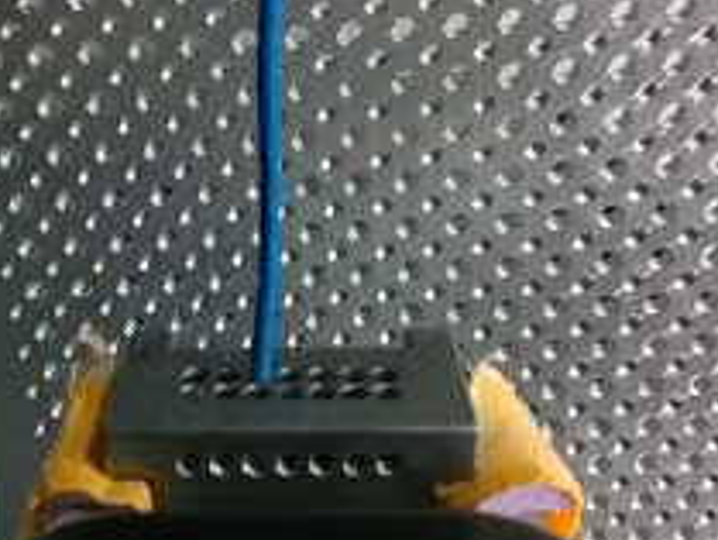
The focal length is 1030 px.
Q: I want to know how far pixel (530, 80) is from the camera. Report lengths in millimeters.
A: The camera is 400 millimeters from pixel (530, 80).
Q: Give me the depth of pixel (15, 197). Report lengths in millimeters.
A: Roughly 421 millimeters from the viewpoint.
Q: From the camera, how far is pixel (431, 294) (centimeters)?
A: Depth: 44.3 centimeters.
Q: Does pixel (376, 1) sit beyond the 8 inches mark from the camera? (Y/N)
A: Y
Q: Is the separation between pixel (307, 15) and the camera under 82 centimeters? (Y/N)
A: Y
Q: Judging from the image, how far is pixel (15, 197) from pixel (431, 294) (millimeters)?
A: 179 millimeters or so.
